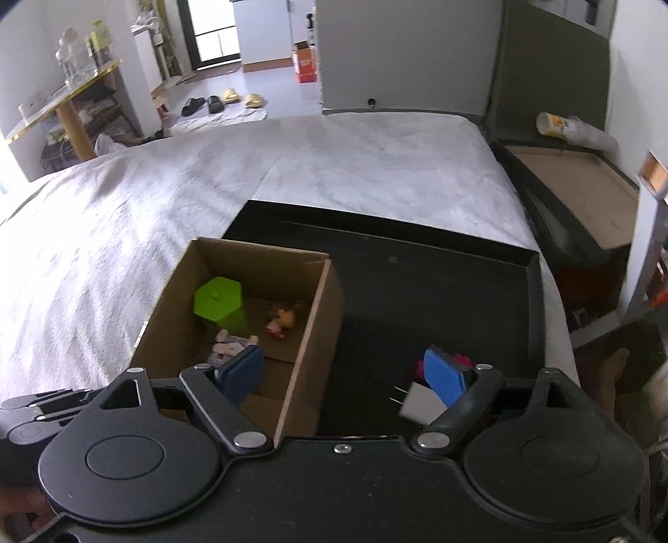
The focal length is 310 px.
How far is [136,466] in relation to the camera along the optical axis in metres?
0.043

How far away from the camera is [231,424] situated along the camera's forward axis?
6.4 centimetres

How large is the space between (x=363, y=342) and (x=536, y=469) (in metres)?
0.239

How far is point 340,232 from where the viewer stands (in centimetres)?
35.9

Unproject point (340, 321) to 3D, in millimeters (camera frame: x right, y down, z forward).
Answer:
(-2, 32, 285)

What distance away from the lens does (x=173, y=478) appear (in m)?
0.043

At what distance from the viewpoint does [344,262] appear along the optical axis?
33.4 cm

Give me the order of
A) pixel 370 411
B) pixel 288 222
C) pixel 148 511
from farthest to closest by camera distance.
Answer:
pixel 288 222 → pixel 370 411 → pixel 148 511

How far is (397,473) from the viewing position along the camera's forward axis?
0.050 m

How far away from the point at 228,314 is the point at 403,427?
0.184 m

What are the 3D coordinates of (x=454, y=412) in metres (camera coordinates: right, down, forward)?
(0.027, 0.031, 0.069)

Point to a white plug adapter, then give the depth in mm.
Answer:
(419, 403), 250 mm

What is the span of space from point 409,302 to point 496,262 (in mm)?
127

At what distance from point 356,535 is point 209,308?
266mm

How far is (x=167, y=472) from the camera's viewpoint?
0.144ft

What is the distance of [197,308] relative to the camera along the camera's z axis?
270 millimetres

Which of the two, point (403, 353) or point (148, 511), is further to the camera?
point (403, 353)

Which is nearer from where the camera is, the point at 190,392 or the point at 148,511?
the point at 148,511
